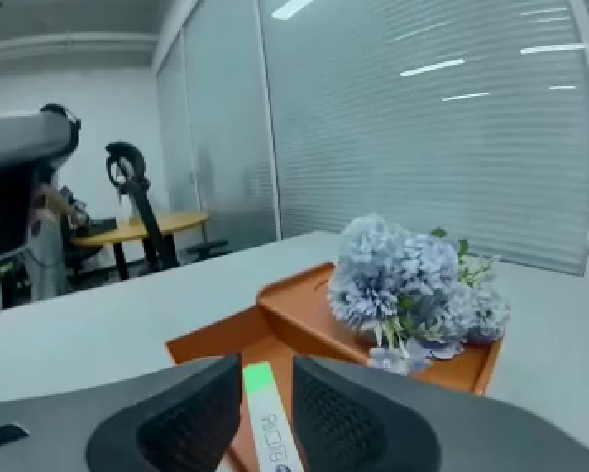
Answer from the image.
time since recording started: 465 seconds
(1) Find the distance between point [177, 166] and the camera.
Solution: Roughly 97.0 inches from the viewpoint.
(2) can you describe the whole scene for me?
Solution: a gripper with two dark fingers is over an orange-brown tray on a pale table, with a white and green item between the fingers. a bunch of pale blue flowers lies on the raised part of the tray. behind the table there are big glass panels, and off to the left there's a round wooden-topped table and some dark equipment.
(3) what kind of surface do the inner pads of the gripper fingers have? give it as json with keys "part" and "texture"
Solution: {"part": "gripper finger pads", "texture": "bumpy grid"}
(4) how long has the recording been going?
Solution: it's been going for 465 seconds.
(5) Note to self: check how much farther point [186, 30] is from the camera than point [454, 189].
Solution: That's about 41.6 inches.
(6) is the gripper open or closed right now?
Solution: partly open, around an item
